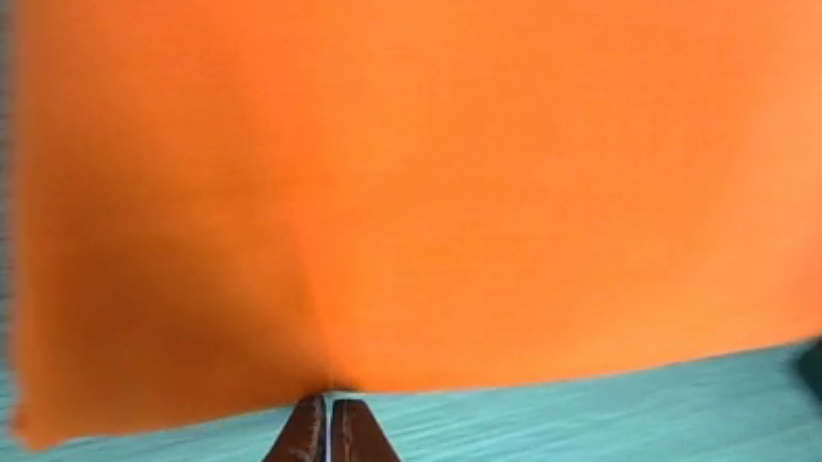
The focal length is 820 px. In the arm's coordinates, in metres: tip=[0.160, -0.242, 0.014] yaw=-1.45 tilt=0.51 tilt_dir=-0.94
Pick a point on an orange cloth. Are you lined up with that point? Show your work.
Orange cloth: at (475, 95)
Where the gripper would land: (331, 406)
Gap right in the image ≈ 0.022 m
Gap up in the image ≈ 0.056 m
Image right, in the arm's axes = (cos(yaw), sin(yaw)) = (cos(-1.45), sin(-1.45)) = (0.121, -0.993)
Image up, in the arm's axes = (-sin(yaw), cos(yaw)) = (0.993, 0.121)
Move = gap right × image right + gap up × image up = 0.022 × (0.121, -0.993) + 0.056 × (0.993, 0.121) = (0.058, -0.015) m
New position = tip + move = (0.160, -0.242) + (0.058, -0.015) = (0.218, -0.257) m
Length of the move = √(0.058² + (-0.015)²) = 0.060 m
Lined up (within 0.02 m)? 0.060 ≥ 0.02, so no
